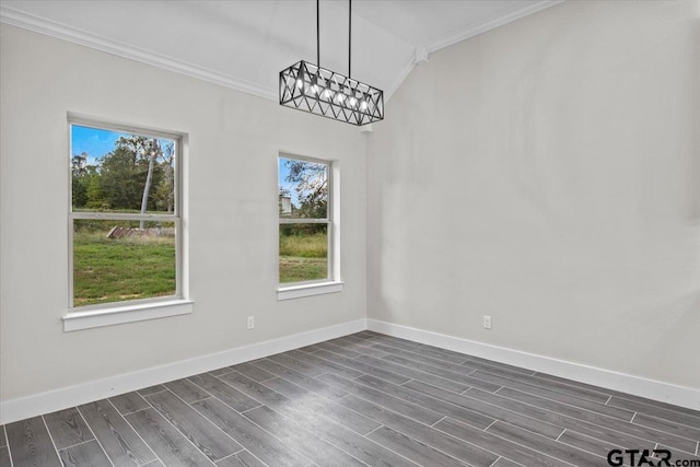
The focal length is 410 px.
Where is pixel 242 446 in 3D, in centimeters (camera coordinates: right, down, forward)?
(-62, 123, 238)

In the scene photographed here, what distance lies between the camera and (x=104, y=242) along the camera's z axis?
127 inches

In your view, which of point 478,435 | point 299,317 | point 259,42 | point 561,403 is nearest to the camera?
point 478,435

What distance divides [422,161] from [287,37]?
1.82 metres

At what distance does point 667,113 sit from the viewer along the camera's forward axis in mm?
2918

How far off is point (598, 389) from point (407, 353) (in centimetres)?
163

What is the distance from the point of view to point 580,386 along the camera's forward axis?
3.24 meters

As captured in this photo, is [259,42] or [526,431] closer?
[526,431]

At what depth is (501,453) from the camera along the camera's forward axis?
2295mm

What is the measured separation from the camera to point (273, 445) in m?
2.40

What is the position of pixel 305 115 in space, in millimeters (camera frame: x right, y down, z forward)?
(-472, -1259, 4402)

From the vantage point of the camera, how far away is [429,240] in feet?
14.4

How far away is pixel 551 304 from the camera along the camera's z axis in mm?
3506

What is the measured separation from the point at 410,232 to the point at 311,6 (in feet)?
7.90

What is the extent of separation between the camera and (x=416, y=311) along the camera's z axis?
452 centimetres

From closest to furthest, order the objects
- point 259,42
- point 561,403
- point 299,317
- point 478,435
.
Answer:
point 478,435 → point 561,403 → point 259,42 → point 299,317

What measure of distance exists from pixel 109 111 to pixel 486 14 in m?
3.27

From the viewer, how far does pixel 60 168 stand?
114 inches

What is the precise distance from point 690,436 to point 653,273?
42.5 inches

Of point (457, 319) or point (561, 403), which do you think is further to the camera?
point (457, 319)

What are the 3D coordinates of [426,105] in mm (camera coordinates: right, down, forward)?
(807, -1359, 4387)

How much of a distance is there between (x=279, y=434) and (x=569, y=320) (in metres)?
2.46
